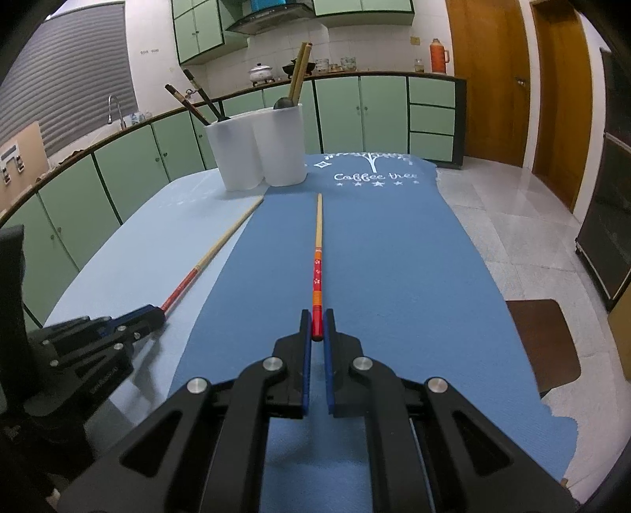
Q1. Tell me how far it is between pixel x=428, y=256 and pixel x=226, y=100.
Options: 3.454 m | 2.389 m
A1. 2.389 m

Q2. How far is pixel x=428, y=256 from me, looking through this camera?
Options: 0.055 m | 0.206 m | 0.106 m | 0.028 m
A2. 0.206 m

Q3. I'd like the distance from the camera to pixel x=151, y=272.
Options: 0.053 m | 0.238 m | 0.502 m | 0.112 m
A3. 0.238 m

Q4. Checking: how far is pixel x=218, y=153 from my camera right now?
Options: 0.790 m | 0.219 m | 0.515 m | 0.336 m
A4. 0.336 m

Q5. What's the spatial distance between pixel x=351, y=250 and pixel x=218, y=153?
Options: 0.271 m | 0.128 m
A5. 0.271 m

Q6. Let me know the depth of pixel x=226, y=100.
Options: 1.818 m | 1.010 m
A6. 1.818 m

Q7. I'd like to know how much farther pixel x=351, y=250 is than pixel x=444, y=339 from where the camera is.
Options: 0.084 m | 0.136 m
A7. 0.084 m

